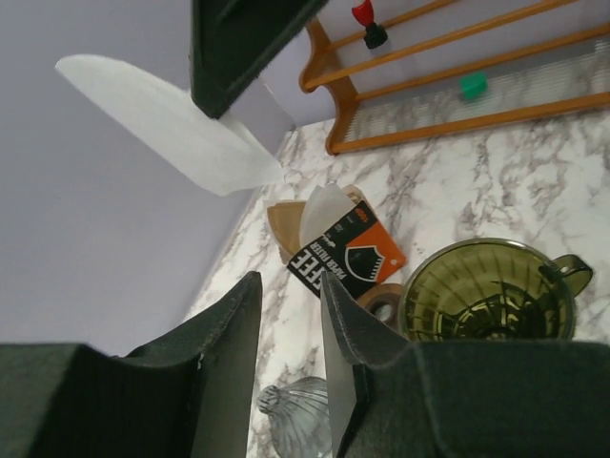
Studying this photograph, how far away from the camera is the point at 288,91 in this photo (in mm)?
964

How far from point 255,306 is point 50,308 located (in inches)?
24.08

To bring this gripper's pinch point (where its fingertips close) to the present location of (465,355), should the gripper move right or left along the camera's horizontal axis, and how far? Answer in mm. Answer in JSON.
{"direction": "right", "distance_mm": 21}

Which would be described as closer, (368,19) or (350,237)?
(350,237)

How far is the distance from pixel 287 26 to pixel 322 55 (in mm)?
692

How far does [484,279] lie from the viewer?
0.277 m

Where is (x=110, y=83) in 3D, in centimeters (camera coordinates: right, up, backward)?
(-8.1, 6.1, -15.1)

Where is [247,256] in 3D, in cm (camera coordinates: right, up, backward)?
(-12.6, -4.7, -77.3)

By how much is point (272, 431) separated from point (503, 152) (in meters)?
0.532

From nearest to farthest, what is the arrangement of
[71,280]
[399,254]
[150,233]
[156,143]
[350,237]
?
[156,143] < [350,237] < [399,254] < [71,280] < [150,233]

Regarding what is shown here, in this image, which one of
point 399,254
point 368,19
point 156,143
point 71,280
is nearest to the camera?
point 156,143

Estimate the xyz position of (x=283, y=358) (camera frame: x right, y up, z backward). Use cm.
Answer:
(-3.7, -18.8, -56.5)

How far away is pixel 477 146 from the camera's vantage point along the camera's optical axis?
614mm

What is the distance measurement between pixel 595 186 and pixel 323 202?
34.3 centimetres

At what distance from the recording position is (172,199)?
29.73 inches

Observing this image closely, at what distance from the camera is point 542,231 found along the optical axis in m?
0.467

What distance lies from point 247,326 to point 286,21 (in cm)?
11.9

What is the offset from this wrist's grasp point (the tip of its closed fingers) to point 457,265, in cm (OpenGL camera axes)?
(11.8, -0.5, -12.7)

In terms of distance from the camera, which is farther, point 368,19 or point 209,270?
point 209,270

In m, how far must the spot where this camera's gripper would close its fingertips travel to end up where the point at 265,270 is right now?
0.574

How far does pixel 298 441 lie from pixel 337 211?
0.298 metres

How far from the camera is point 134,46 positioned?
69.6cm

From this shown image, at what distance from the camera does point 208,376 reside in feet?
0.216

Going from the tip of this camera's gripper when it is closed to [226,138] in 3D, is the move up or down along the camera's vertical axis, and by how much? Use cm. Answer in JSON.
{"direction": "up", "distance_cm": 5.9}

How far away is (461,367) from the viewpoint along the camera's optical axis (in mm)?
32

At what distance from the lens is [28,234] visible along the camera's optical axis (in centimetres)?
56.4
